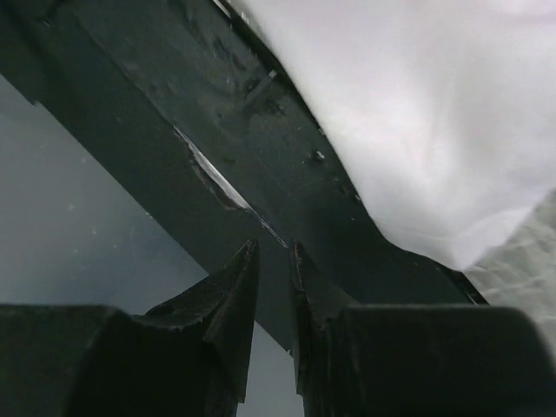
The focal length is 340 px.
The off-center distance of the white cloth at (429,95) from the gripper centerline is 3 inches to the right.
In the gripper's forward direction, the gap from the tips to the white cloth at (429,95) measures 3 inches.
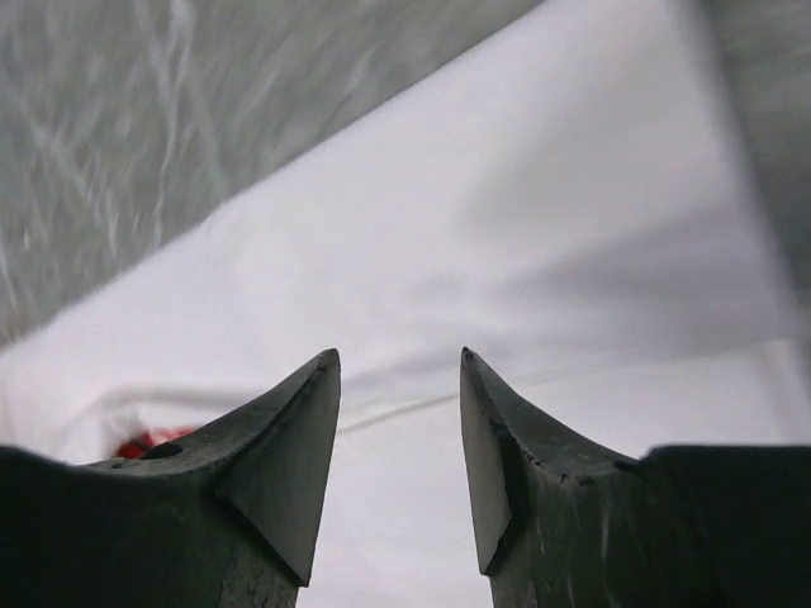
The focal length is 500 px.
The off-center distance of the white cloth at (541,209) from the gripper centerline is 2 inches to the right.
